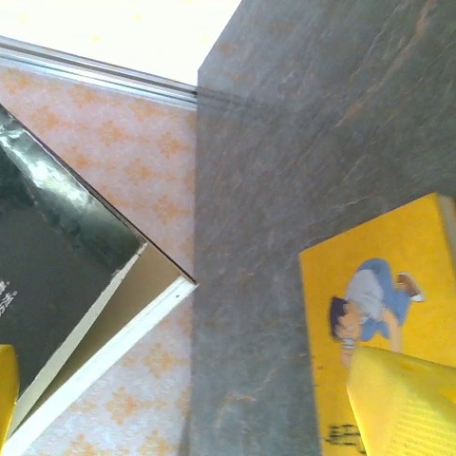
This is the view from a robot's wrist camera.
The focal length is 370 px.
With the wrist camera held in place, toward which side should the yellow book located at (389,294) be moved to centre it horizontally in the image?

Left

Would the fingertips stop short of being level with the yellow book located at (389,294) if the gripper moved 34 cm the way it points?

No

